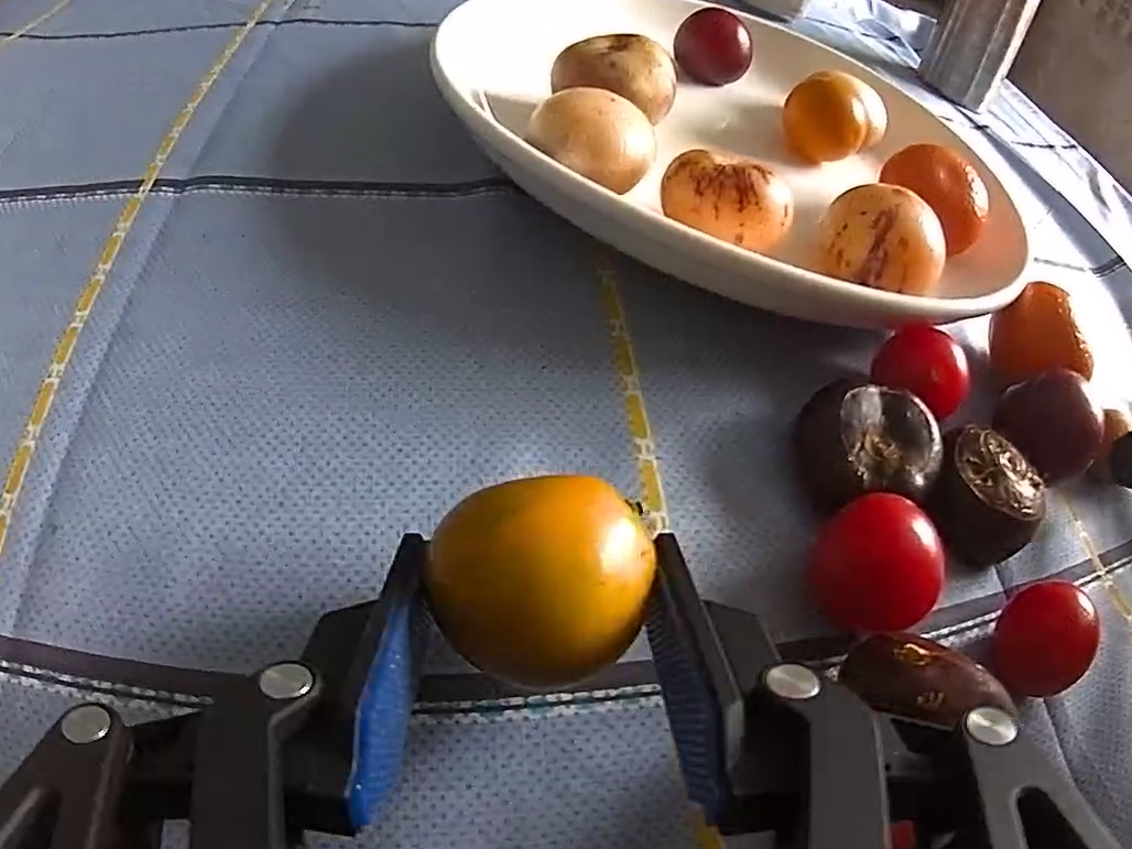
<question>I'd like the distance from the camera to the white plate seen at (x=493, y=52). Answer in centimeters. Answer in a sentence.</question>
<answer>The distance between the lens and the white plate seen at (x=493, y=52) is 26 centimeters.</answer>
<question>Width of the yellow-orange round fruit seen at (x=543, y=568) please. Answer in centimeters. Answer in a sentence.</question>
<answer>The real width of the yellow-orange round fruit seen at (x=543, y=568) is roughly 4 centimeters.</answer>
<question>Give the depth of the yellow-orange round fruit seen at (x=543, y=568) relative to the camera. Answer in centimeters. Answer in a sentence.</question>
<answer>The yellow-orange round fruit seen at (x=543, y=568) appears at a camera distance of 9 centimeters.</answer>
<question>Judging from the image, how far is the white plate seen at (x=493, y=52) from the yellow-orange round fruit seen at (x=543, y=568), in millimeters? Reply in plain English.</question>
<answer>Straight-line distance, the white plate seen at (x=493, y=52) to the yellow-orange round fruit seen at (x=543, y=568): 233 millimeters.</answer>
